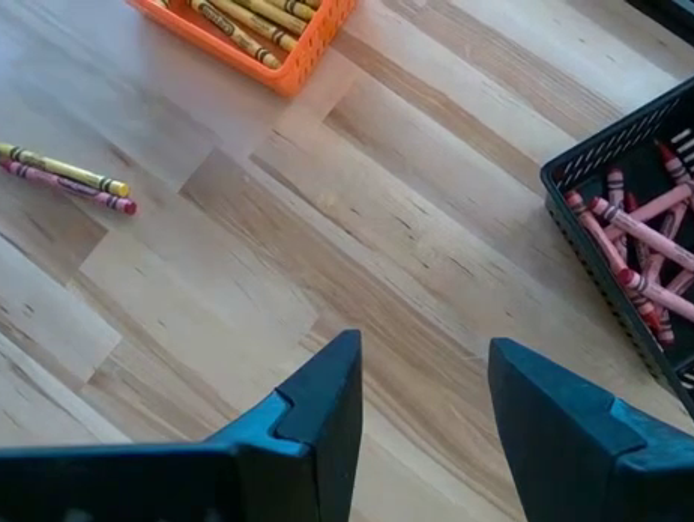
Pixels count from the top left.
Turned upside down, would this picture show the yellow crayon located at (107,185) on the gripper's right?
Yes

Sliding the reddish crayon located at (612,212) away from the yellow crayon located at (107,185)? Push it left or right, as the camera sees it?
Right

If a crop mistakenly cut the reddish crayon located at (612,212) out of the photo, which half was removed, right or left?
Right

